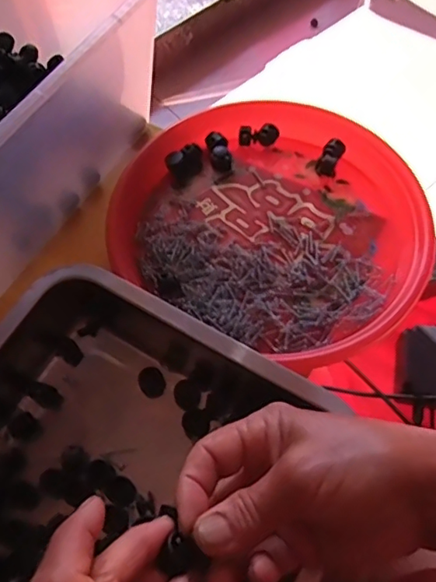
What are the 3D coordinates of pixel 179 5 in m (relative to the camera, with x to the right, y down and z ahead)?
(-0.085, -0.620, 1.195)

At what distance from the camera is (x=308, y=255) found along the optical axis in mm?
422

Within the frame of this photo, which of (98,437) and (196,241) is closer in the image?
(98,437)

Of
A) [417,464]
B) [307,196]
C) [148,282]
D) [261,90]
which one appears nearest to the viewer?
[417,464]

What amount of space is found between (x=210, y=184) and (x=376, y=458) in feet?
0.93

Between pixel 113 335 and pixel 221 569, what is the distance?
0.19m

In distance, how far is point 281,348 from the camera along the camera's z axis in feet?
1.26

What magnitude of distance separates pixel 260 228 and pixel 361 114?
1.11 metres

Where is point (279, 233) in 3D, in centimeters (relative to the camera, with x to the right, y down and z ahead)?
(4.8, -4.5, 43.4)

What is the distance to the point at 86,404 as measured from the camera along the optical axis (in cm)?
38.1

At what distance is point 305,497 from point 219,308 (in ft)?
0.58

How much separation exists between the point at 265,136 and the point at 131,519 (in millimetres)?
319

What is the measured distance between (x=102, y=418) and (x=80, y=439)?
0.065 feet

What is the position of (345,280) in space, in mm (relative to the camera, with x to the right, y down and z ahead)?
(94, -8, 410)

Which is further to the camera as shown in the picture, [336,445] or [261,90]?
[261,90]

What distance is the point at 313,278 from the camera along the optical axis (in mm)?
412

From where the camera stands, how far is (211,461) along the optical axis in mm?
266

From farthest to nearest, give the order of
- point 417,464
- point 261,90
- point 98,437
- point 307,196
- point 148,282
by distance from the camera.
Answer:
point 261,90 → point 307,196 → point 148,282 → point 98,437 → point 417,464

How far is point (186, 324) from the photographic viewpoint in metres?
0.35

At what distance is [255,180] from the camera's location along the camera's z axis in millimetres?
461

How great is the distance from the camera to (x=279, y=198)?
45.2 cm

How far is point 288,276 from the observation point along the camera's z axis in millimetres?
412

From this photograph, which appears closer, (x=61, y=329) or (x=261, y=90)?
(x=61, y=329)
